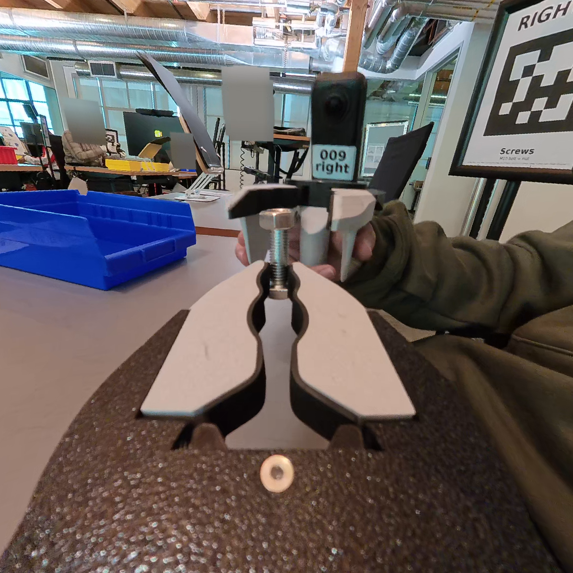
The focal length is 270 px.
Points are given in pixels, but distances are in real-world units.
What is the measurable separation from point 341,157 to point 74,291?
0.379 metres

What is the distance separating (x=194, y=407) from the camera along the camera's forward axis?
0.207 feet

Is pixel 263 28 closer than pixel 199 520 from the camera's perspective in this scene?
No

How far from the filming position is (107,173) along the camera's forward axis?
9.211ft

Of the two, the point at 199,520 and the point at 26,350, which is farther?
the point at 26,350

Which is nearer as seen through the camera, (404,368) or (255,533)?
(255,533)

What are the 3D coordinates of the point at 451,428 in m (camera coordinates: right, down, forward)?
(0.036, 0.032, 0.061)

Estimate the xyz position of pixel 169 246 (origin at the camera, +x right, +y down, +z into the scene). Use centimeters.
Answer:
(-20.1, -6.7, 45.6)

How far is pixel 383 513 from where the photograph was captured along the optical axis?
0.146 feet

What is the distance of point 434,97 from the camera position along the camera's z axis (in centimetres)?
457.4

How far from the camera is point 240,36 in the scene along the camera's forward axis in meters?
4.644

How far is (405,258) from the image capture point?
27.1 centimetres

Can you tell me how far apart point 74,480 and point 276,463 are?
3.8 centimetres

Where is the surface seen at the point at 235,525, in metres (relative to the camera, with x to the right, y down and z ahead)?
(-0.008, 0.038, 0.042)

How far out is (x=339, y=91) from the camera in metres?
0.221

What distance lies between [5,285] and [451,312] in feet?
1.869

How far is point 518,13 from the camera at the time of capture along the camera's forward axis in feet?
1.706

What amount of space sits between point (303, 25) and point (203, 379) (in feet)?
19.481

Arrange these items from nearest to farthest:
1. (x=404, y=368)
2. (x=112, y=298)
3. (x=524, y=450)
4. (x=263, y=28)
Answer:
(x=404, y=368), (x=524, y=450), (x=112, y=298), (x=263, y=28)

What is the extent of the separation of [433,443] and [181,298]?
14.20 inches

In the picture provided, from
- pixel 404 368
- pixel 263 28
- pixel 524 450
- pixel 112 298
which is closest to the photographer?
pixel 404 368

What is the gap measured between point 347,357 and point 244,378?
2.9 cm

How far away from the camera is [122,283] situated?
393 millimetres
